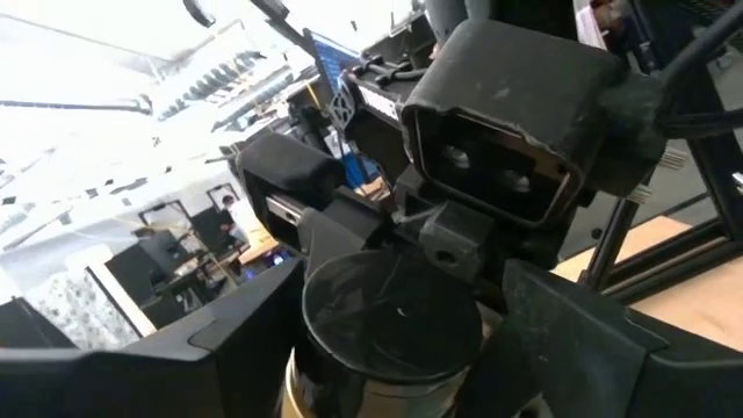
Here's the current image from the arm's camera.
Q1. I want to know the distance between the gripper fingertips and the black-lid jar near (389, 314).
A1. 28 mm

